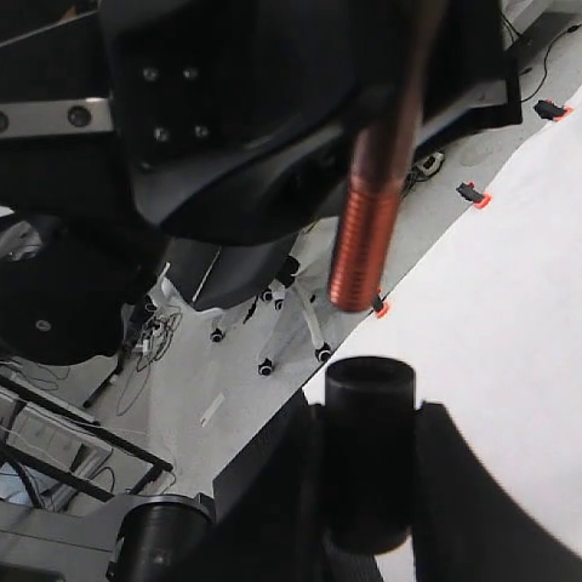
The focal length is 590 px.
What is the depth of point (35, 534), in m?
0.40
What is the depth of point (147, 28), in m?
0.11
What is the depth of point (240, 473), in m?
0.69
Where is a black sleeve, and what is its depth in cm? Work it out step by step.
Position in the image: (366, 455)
Edge pixels: (361, 554), (374, 357)
Size in the image = √((374 − 361)² + (554 − 357)²) = 197 px
Real size ≈ 3.4 cm
Distance from the camera = focal length × real size ÷ size in the image = 590 × 3.4 ÷ 197 = 10.2 cm
